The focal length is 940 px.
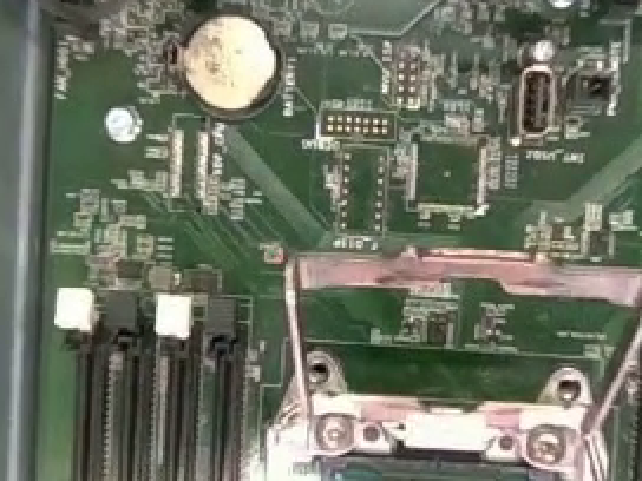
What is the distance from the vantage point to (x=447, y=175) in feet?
0.691

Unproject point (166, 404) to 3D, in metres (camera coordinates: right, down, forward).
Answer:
(-0.035, 0.037, 0.212)

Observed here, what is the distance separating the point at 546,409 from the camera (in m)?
0.207

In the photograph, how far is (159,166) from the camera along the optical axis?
0.215m

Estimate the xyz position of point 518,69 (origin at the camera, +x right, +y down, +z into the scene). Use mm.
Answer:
(44, -38, 209)

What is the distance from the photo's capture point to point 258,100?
0.685 feet

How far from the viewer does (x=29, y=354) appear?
0.214 metres

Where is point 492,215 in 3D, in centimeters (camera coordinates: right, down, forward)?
(3.9, -0.5, 21.0)

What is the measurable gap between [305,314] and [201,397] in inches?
1.18

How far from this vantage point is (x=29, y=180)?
213 mm

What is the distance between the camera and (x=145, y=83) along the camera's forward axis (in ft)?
0.706

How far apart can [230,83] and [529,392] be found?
0.315 ft

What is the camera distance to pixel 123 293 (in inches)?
7.80

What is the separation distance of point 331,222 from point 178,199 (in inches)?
1.38

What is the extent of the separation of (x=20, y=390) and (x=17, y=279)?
0.025 metres

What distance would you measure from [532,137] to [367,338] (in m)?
0.058

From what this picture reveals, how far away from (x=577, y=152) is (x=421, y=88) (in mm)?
38

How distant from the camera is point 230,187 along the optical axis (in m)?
0.214
